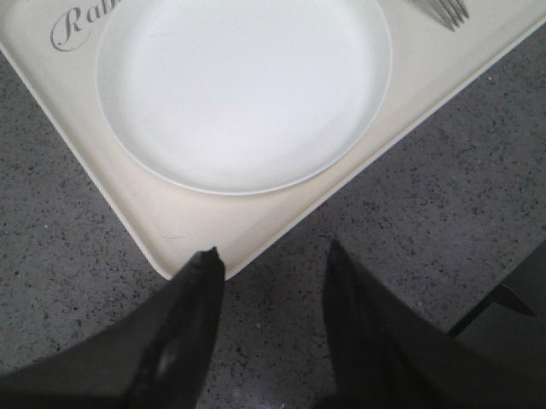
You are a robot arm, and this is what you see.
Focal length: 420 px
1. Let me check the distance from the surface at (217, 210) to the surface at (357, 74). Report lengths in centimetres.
12cm
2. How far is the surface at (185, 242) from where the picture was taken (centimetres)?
25cm
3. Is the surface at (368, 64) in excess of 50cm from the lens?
Nope
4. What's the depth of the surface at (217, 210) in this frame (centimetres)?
25cm
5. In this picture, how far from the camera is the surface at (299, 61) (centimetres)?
28cm
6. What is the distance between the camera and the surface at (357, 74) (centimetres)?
27cm
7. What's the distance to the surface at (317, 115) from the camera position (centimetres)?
26cm
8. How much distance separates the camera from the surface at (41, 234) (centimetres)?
26cm
